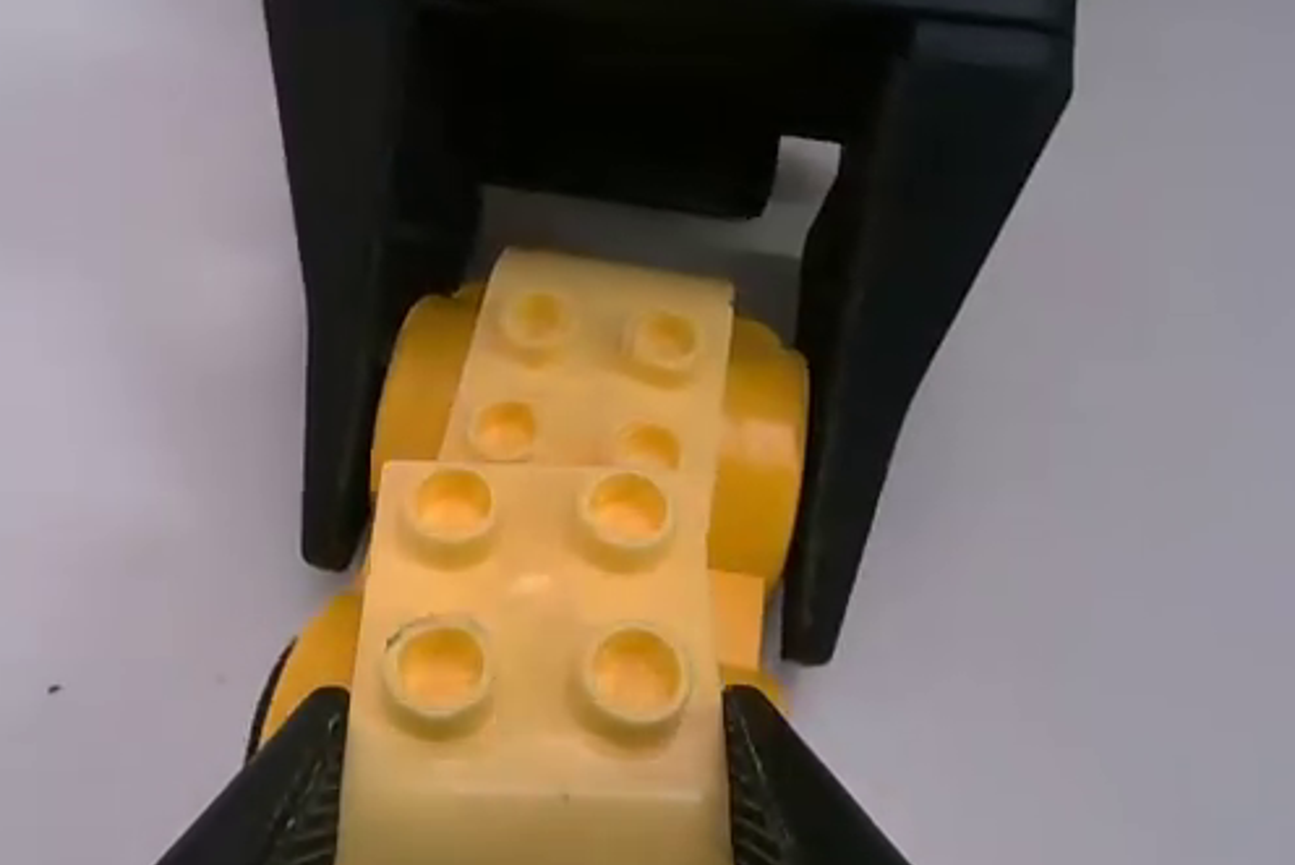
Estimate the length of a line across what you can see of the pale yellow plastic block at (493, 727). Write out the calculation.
True size ≈ 3.1 cm
Opposite edges: (351, 727), (721, 727)
Apparent size = 721 - 351 = 370 px
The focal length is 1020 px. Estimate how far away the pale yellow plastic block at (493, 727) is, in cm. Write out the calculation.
Distance = focal length × true size / apparent size = 1020 × 3.1 / 370 = 8.5 cm
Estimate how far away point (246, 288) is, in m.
0.184
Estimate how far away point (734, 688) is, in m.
0.090
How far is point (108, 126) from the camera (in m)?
0.207
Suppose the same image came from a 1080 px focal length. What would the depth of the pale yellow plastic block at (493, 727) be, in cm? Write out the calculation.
Distance = focal length × true size / apparent size = 1080 × 3.1 / 370 = 9.0 cm
